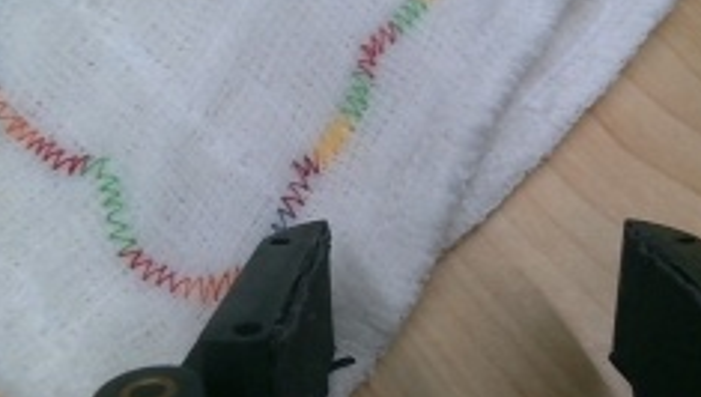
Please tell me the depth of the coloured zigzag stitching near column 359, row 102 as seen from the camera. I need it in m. 0.127 meters or so.
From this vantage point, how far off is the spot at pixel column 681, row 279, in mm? The camera is 74 millimeters from the spot at pixel column 681, row 279.
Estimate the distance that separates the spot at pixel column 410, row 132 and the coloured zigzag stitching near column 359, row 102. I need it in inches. Approximately 0.4 inches.
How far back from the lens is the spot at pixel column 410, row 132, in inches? I'd say 5.0 inches.
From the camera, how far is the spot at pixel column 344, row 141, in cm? Looks like 12.5 centimeters.
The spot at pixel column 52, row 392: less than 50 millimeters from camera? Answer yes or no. no
